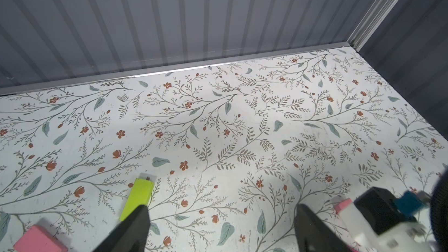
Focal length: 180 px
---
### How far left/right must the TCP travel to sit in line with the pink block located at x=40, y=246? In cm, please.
24.3 left

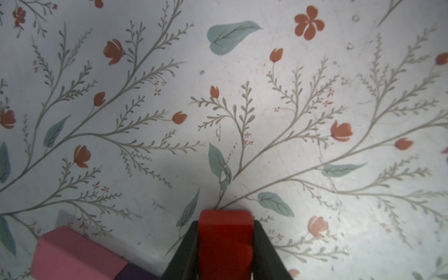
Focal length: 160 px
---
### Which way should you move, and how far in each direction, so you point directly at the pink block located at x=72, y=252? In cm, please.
10.0 left, 2.1 down

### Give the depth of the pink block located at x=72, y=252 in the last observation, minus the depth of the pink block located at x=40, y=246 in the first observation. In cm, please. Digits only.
-14.3

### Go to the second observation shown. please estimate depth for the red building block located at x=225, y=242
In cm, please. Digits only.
8.2

